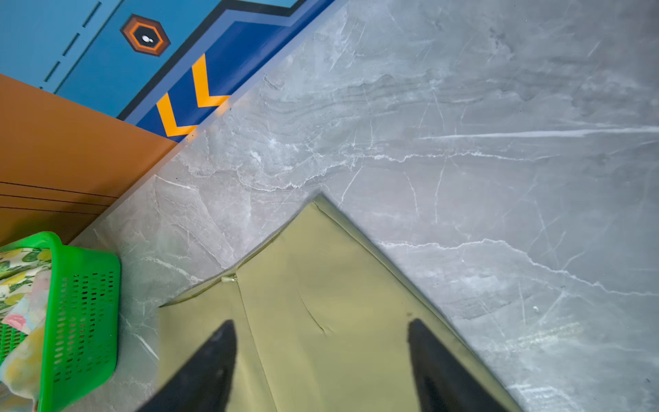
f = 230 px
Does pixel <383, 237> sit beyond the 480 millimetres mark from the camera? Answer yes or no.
No.
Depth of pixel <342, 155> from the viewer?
Roughly 27.0 centimetres.
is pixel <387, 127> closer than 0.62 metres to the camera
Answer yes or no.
Yes.
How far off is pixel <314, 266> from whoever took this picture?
Roughly 26.6 centimetres.
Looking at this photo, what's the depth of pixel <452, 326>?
Roughly 20.4 centimetres.
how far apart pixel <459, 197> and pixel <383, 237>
Roughly 7.9 centimetres.
